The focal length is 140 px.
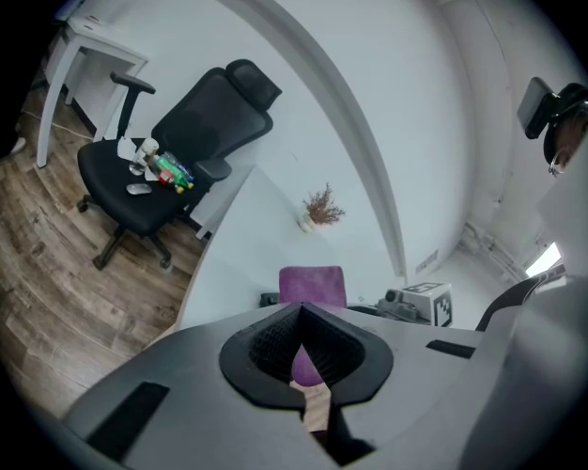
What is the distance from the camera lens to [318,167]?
0.952m

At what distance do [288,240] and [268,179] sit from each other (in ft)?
1.805

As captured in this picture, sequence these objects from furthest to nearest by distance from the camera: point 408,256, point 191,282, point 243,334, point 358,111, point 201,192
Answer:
point 408,256
point 358,111
point 201,192
point 191,282
point 243,334

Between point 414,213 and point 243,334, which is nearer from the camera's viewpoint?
point 243,334

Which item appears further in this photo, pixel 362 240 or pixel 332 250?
pixel 362 240

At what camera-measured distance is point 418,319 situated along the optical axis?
0.427ft

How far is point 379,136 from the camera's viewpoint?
0.735m

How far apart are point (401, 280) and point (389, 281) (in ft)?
1.324

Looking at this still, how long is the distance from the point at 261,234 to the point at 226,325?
29.8 cm

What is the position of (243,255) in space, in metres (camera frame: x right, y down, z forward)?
(-0.091, 0.036, 0.248)

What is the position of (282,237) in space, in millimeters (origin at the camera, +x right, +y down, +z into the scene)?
(-39, 8, 466)

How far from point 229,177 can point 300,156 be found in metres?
0.497

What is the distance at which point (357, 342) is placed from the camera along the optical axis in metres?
0.053

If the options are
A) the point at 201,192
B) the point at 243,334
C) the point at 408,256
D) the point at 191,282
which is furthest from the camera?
the point at 408,256

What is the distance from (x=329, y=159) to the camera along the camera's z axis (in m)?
0.926

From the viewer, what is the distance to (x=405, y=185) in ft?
3.216

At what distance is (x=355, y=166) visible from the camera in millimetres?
984

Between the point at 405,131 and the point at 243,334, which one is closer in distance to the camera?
the point at 243,334

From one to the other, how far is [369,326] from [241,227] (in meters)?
0.287

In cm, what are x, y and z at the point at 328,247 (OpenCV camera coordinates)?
(29.2, 10.9, 118.4)

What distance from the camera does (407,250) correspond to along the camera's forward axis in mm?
1540

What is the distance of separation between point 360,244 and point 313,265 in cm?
113.8

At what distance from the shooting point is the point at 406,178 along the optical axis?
943 millimetres
